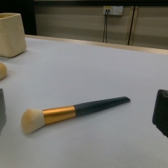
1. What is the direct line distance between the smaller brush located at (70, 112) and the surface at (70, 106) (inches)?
0.3
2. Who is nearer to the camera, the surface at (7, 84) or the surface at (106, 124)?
surface at (106, 124)
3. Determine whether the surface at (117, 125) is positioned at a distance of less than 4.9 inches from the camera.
no
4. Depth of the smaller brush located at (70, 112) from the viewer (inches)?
8.6
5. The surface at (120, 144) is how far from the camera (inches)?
7.6
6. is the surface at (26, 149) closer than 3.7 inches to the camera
no
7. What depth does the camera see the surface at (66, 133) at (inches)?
8.0
